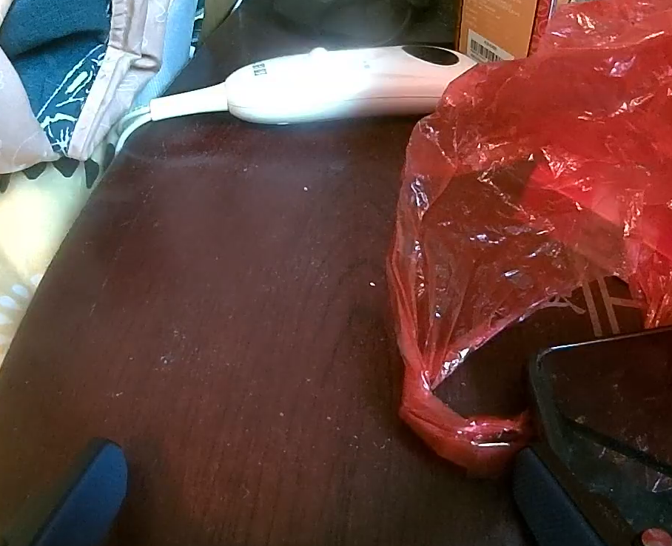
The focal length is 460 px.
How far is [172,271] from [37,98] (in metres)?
0.108

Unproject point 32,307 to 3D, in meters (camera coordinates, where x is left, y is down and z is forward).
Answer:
(0.117, 0.011, 0.147)

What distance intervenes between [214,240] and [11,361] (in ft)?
0.294

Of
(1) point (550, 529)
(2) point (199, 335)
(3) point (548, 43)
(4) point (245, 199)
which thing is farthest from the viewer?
(4) point (245, 199)

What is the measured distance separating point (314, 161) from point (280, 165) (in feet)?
0.048

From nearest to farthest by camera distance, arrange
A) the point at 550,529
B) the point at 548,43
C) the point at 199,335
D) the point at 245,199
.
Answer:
the point at 550,529
the point at 548,43
the point at 199,335
the point at 245,199

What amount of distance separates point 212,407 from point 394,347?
0.057 m

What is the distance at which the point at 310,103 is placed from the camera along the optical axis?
0.203 metres

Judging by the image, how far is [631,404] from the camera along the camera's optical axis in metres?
0.114

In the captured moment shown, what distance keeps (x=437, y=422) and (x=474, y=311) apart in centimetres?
3.1

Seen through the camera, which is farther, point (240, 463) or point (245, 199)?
point (245, 199)

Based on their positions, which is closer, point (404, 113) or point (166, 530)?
point (166, 530)

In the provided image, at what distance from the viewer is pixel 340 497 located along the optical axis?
4.22 inches

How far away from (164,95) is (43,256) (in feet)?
0.392

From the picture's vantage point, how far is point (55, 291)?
152 mm

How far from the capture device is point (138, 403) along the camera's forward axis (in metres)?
0.125

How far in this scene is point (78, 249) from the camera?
0.166 m

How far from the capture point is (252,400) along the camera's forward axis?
0.414 feet

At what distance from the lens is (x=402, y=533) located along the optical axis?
10.0 cm

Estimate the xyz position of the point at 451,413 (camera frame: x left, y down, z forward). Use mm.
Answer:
(-31, 37, 113)

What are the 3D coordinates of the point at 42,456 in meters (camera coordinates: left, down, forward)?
(0.090, 0.054, 0.110)

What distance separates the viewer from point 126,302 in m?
0.149

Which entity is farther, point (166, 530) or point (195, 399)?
point (195, 399)
